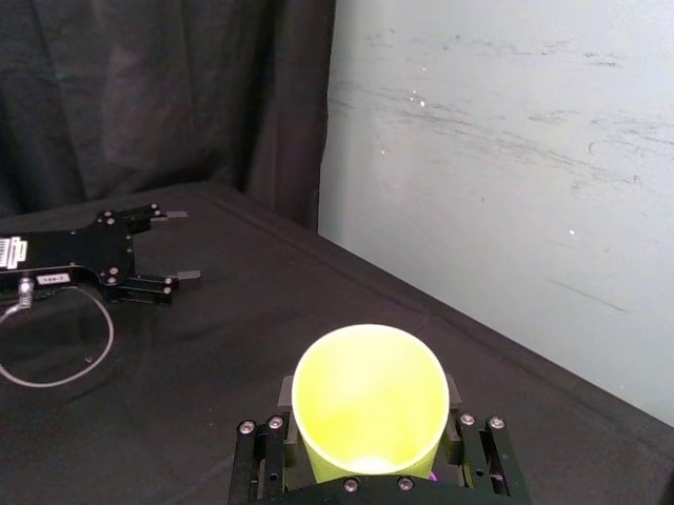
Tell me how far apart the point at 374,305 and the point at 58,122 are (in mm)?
588

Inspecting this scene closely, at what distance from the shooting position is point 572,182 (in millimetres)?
604

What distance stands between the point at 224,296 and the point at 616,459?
0.42m

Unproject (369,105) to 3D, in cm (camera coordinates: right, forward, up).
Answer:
(5.8, 85.2, 31.6)

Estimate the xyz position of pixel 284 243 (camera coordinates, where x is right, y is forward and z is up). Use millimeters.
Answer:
(-85, 629, 24)

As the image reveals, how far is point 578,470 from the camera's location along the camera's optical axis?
0.33m

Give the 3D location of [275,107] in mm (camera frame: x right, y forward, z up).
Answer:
(-129, 813, 298)

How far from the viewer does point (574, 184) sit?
60.3 cm

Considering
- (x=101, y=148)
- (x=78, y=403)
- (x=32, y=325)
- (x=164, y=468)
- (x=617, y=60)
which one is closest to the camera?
(x=164, y=468)

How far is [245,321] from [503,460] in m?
0.36

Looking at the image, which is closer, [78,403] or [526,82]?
[78,403]

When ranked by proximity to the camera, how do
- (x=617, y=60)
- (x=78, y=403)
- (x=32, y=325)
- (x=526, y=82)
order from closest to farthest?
1. (x=78, y=403)
2. (x=32, y=325)
3. (x=617, y=60)
4. (x=526, y=82)

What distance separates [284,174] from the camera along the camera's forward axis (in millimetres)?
868

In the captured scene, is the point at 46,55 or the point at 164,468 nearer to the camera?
the point at 164,468

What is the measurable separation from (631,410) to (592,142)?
366 mm

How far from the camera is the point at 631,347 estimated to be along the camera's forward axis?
609 millimetres

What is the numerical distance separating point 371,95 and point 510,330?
53.3 centimetres

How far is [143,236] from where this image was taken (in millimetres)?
622

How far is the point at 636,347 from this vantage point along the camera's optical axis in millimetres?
602

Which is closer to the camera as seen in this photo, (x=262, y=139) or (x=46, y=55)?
(x=46, y=55)

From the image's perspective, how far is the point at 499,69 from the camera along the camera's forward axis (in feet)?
2.08

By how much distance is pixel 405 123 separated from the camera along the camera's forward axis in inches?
31.40

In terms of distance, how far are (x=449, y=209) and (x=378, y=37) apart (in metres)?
0.35
